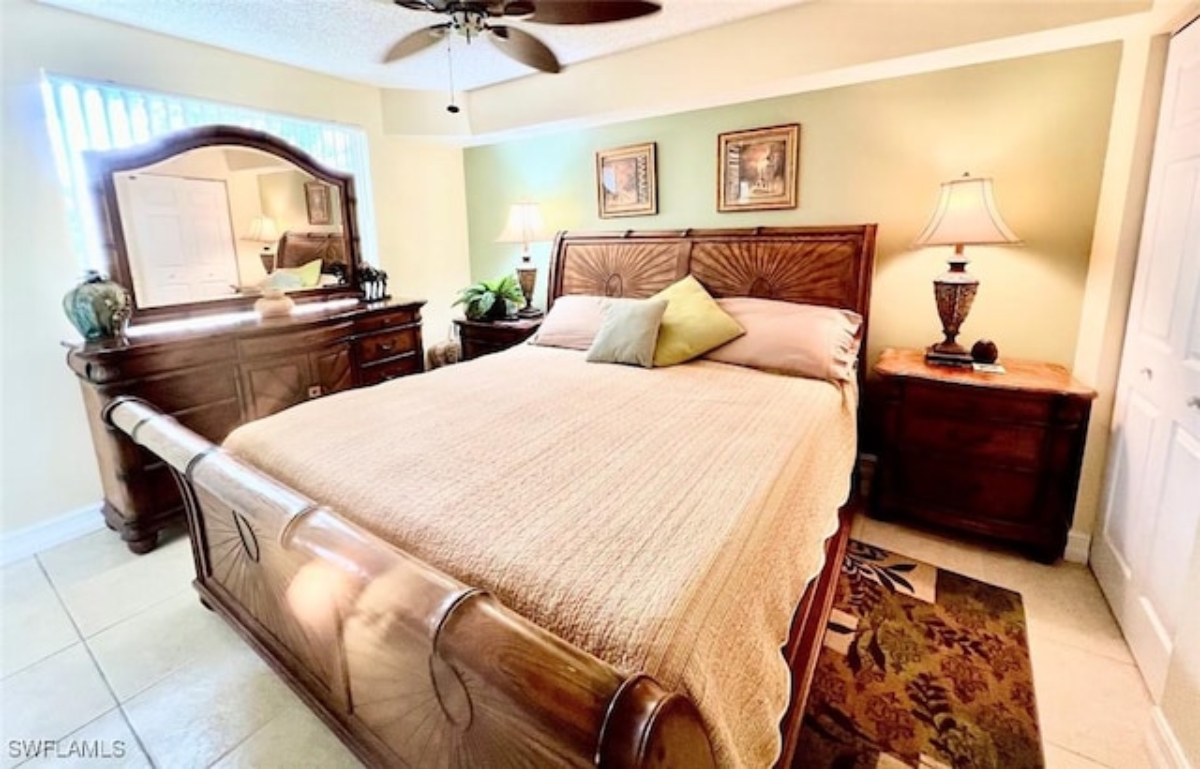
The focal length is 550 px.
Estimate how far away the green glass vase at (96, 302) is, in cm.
246.1
